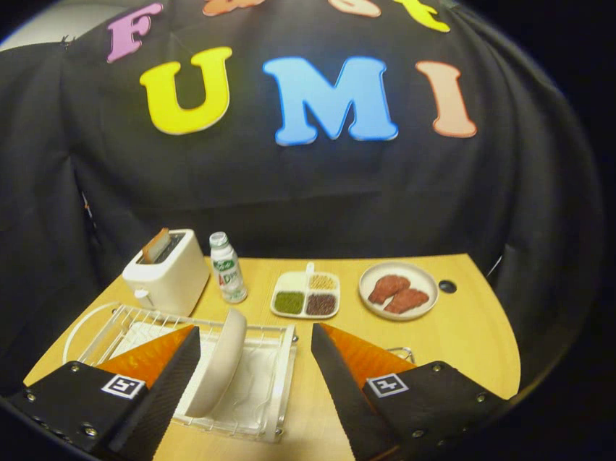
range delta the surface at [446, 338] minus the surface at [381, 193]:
-11.2 inches
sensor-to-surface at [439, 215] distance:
27.6 inches
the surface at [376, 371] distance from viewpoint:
3.4 inches
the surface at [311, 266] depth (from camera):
25.1 inches
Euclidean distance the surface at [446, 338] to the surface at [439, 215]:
18.0 inches
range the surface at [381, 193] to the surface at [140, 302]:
27.3 inches
